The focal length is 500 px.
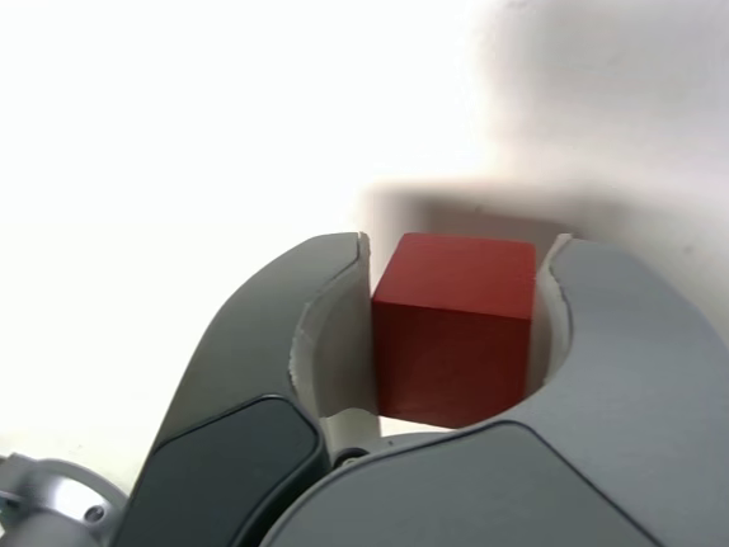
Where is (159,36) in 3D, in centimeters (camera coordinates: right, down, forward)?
(-7.4, -8.6, 18.1)

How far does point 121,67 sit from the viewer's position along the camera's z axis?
19.1 centimetres

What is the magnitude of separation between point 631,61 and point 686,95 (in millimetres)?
19

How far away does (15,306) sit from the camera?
0.924 feet

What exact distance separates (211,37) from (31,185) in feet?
0.411

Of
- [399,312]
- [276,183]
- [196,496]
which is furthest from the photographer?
[276,183]

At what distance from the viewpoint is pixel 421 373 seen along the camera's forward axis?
0.123 m

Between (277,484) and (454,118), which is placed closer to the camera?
(277,484)

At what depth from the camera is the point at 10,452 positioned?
14.65 inches

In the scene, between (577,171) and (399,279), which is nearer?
(399,279)

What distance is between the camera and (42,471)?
35.2 centimetres

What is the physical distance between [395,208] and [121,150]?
119mm

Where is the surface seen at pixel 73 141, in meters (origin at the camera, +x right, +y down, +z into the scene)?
(-0.125, -0.057, 0.214)

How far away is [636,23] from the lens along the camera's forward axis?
14.0 cm

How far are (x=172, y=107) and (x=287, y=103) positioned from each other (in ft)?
0.160

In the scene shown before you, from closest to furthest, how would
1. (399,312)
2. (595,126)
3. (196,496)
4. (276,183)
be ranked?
(196,496), (399,312), (595,126), (276,183)

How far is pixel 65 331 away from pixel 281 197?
17.1cm

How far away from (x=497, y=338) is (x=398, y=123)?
0.091 m

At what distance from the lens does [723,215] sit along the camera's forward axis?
0.520 feet

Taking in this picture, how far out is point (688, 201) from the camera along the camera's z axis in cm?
15.9

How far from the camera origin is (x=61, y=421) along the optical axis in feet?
1.085

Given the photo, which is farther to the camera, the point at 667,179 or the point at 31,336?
the point at 31,336

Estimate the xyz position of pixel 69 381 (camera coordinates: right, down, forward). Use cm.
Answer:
(-18.2, 6.7, 30.4)
